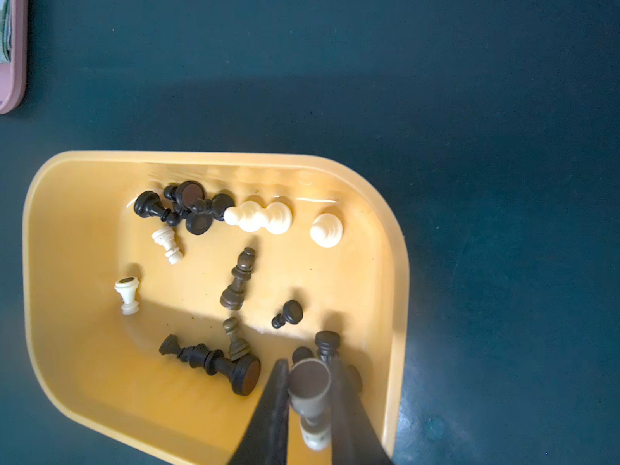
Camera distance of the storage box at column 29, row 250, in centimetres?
The storage box at column 29, row 250 sits about 17.1 centimetres away.
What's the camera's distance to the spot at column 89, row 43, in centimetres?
It's 23.6 centimetres away.
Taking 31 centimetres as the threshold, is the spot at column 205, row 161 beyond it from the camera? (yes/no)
No
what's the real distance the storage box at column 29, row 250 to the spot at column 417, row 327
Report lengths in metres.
approx 0.267 metres
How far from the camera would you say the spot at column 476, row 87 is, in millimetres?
It's 160 millimetres away.
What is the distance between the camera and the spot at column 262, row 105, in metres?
Looks like 0.195 metres.
